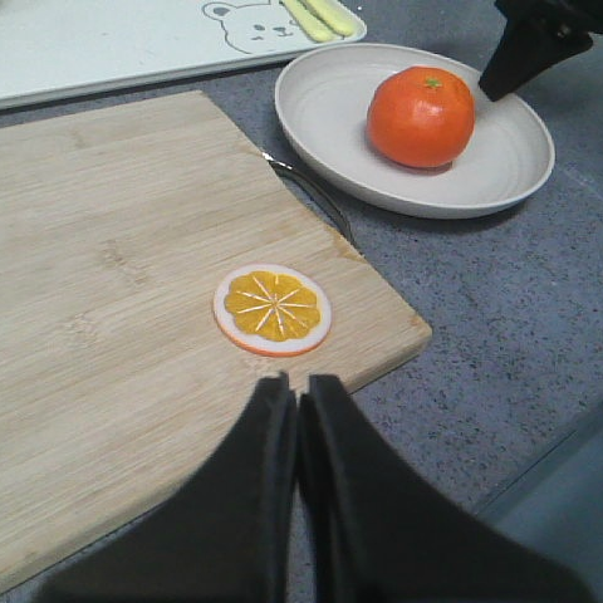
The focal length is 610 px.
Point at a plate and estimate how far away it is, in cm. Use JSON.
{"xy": [325, 87], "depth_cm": 47.9}
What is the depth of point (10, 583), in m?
0.21
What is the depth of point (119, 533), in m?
0.23
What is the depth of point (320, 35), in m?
0.53
